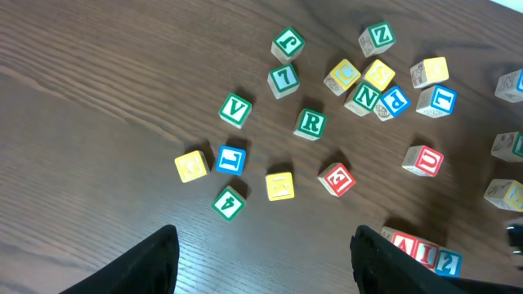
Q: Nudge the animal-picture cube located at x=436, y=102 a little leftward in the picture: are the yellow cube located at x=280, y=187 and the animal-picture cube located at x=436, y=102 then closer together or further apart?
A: Closer together.
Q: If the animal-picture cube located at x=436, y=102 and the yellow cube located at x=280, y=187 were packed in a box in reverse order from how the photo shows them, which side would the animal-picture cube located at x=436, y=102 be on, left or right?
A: Left.
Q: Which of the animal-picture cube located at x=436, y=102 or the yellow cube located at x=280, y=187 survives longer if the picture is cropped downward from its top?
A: The yellow cube.
